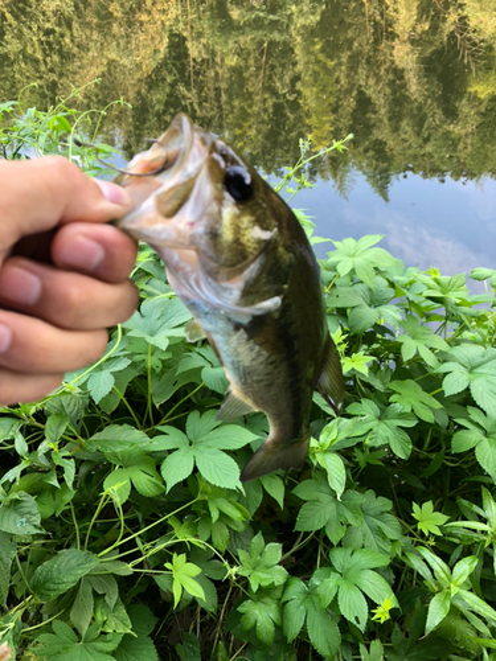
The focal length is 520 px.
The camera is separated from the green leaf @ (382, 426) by 44.2 cm.
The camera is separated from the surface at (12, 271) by 23.5 cm.
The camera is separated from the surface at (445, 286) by 52.1 cm.
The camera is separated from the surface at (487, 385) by 45.0 cm.
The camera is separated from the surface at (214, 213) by 23.3 cm.
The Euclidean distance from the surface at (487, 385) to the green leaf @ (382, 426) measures 9.9 cm.
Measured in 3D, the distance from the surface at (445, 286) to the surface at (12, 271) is 41.7 cm.
